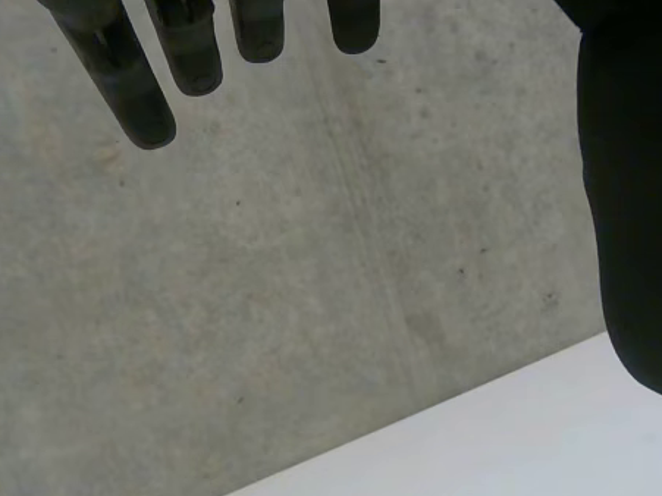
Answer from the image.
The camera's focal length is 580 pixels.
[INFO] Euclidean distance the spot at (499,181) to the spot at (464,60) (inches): 6.1
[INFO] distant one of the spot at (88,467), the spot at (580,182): spot at (580,182)
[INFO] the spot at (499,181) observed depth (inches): 28.6
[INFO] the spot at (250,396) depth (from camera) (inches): 26.7
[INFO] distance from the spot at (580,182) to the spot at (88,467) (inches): 27.4
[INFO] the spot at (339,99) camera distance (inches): 26.8
